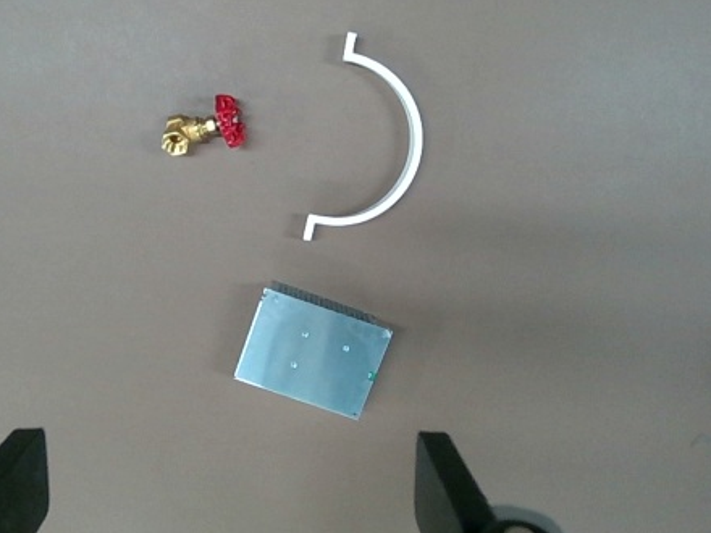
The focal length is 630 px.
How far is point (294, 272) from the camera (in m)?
0.63
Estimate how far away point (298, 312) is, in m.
0.60
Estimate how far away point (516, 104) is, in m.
0.59
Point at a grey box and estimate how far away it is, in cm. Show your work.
Location: (314, 351)
Endpoints: (251, 328), (377, 372)
Size in pixels = sqrt((377 - 251)^2 + (372 - 328)^2) = 133 px
True size: about 12.8 cm
Depth = focal length * true size / size in pixels = 630 * 12.8 / 133 = 60.6 cm
